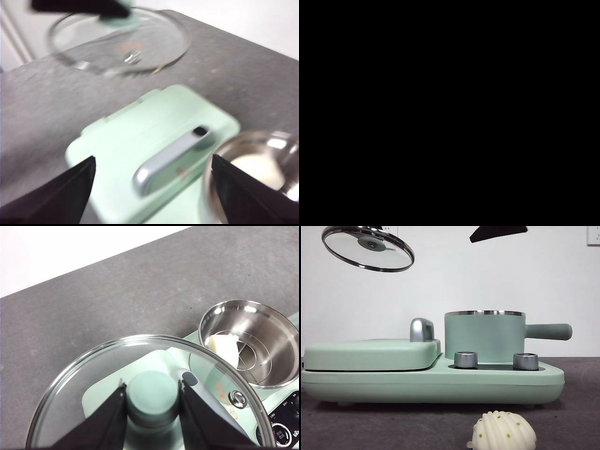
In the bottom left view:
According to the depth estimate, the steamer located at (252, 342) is 39.0 cm from the camera.
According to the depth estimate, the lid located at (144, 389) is 10.6 cm from the camera.
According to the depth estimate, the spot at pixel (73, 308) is 52.1 cm from the camera.
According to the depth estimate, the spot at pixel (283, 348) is 35.2 cm from the camera.
